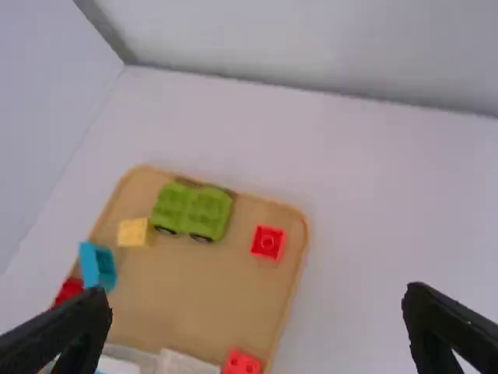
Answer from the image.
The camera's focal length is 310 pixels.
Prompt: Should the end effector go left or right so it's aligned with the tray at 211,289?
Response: For the tray at 211,289, it's left.

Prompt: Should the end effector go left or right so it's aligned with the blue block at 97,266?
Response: For the blue block at 97,266, it's left.

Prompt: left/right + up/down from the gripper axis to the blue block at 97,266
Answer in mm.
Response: To center the blue block at 97,266 on the tool axis, the gripper moves 186 mm left and 164 mm down.

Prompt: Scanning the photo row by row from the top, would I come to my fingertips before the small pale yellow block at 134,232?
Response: No.

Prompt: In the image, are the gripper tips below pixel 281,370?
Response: No.

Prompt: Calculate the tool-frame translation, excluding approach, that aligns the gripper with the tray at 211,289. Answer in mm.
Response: The alignment correction needed for the tray at 211,289 in the gripper's own frame is 50 mm left and 177 mm down.

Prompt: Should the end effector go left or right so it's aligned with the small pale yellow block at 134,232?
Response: For the small pale yellow block at 134,232, it's left.

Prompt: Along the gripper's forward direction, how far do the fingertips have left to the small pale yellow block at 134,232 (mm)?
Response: About 240 mm.

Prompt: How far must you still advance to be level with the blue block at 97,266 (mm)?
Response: Close to 209 mm.

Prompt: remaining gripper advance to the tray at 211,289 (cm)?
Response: Looks like 18.7 cm.

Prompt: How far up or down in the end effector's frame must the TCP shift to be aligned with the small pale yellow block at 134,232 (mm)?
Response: The TCP, moving up or down in gripper coordinates to center on the small pale yellow block at 134,232, needs to go 137 mm down.

